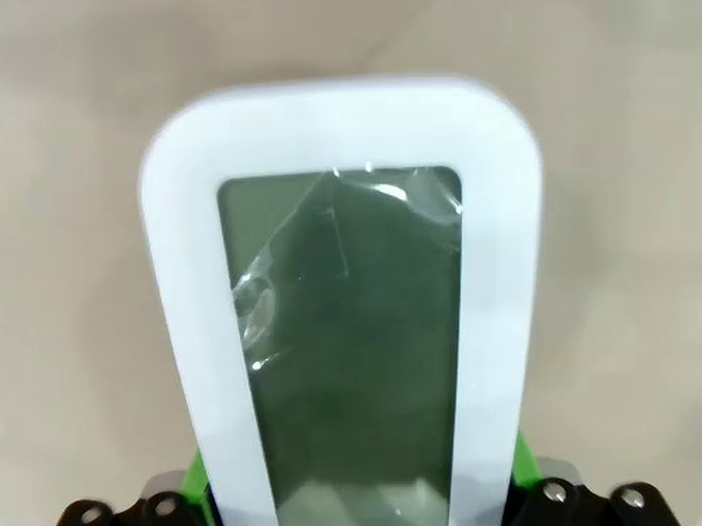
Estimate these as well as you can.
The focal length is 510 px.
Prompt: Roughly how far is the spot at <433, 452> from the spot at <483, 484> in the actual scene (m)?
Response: 0.016 m.

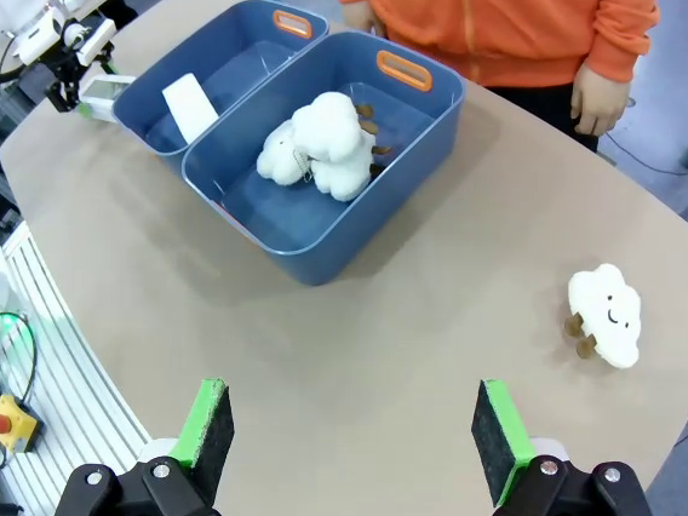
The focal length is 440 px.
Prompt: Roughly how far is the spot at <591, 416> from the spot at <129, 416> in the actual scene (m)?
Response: 0.619 m.

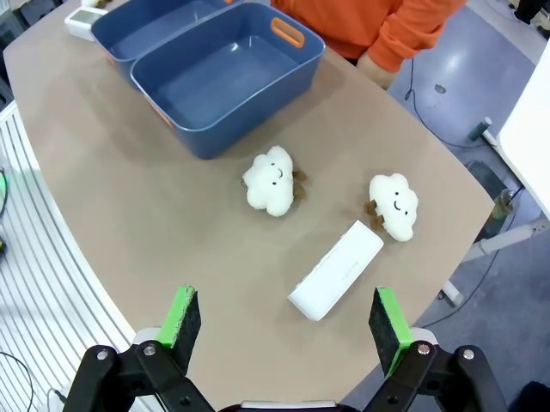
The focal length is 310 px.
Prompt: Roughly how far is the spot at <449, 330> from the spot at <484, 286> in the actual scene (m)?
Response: 0.308 m.

